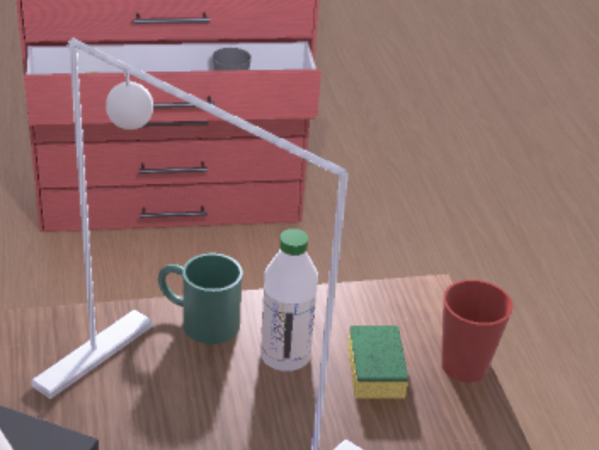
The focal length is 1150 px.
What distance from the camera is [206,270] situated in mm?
1341

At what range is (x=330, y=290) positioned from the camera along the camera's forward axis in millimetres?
985

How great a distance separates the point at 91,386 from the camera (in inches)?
49.56

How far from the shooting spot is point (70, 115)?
99.11 inches

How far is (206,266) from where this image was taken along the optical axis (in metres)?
1.338

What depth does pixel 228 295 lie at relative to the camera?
1.290 m

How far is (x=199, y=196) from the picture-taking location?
286.6 cm
